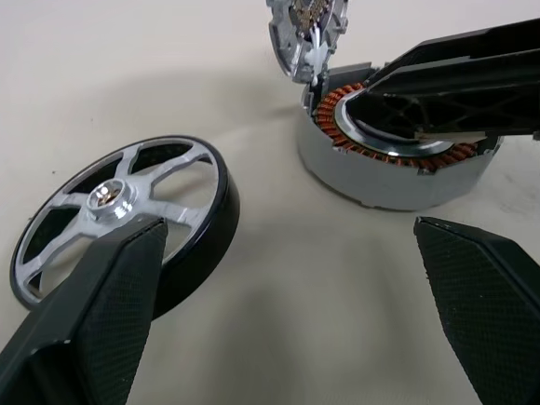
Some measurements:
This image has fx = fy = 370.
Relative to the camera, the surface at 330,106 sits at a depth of 18.2 centimetres.
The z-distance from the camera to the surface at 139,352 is 8.0 centimetres.
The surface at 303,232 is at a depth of 15.4 centimetres.
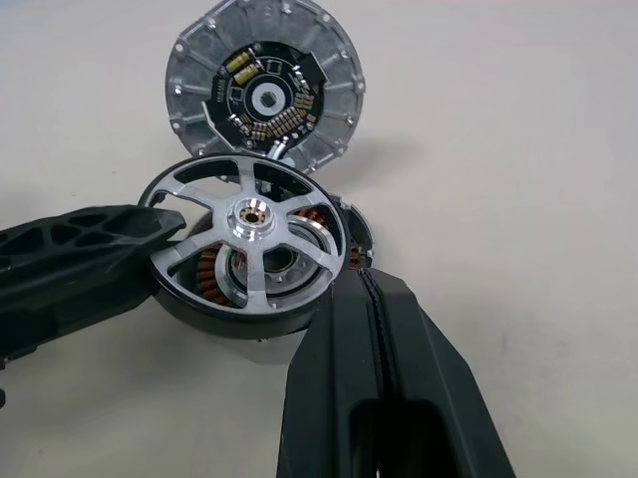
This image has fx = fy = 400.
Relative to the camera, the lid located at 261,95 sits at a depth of 18.1 centimetres.
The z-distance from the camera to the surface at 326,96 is 18.7 centimetres.
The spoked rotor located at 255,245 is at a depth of 13.0 centimetres.
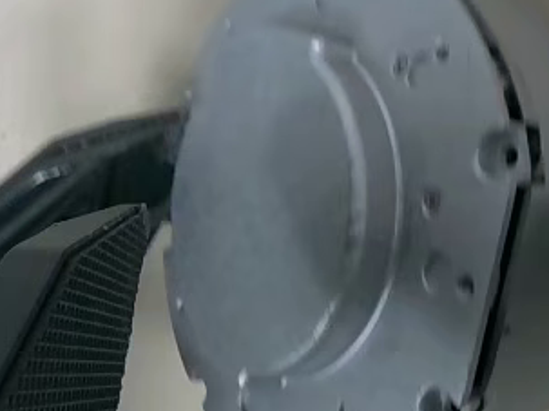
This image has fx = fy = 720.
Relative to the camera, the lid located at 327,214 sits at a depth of 10.0 centimetres.
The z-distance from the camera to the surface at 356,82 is 9.9 centimetres.
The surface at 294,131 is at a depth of 10.6 centimetres.
